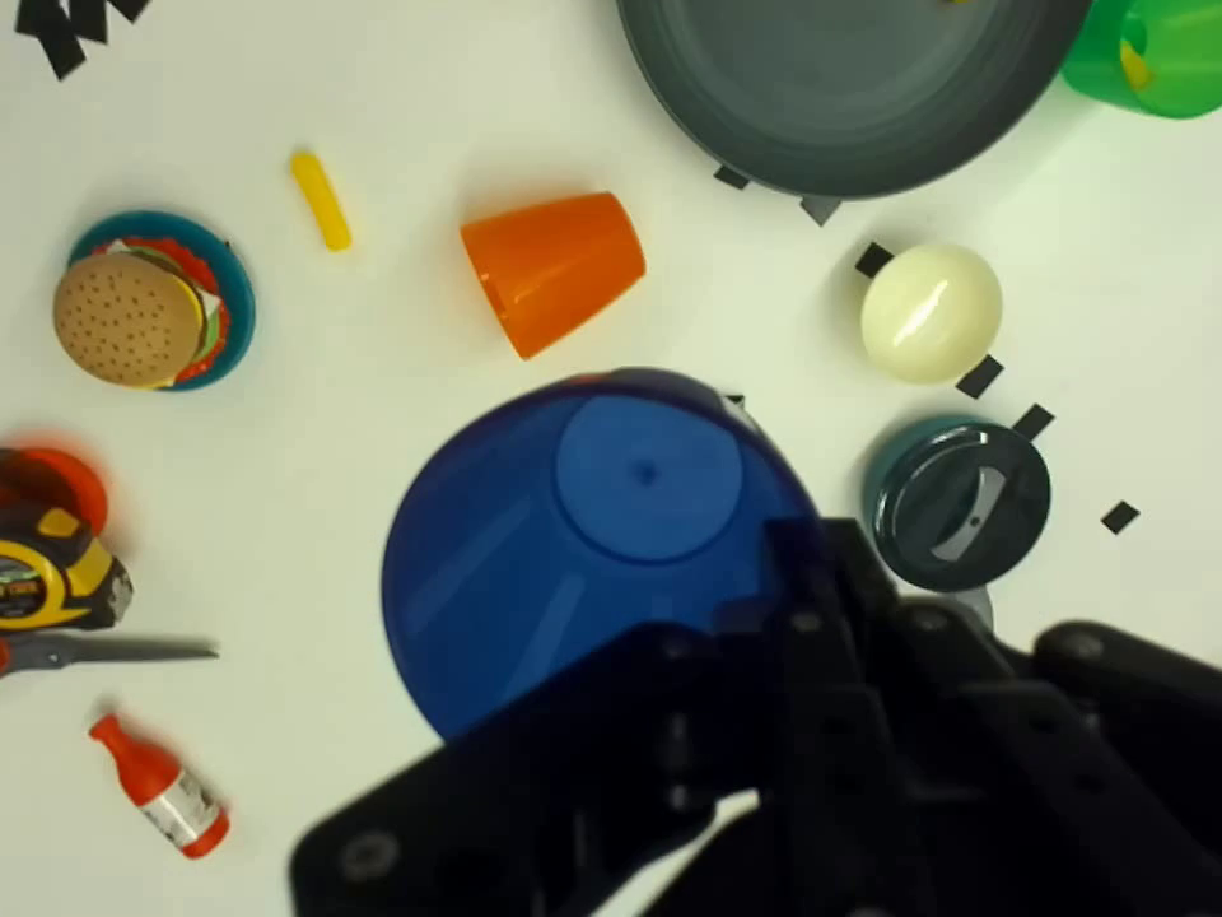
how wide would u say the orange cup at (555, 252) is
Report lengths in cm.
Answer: The span of the orange cup at (555, 252) from edge to edge is 8.6 cm.
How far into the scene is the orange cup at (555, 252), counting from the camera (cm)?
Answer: In camera coordinates, the orange cup at (555, 252) has a depth of 47.7 cm.
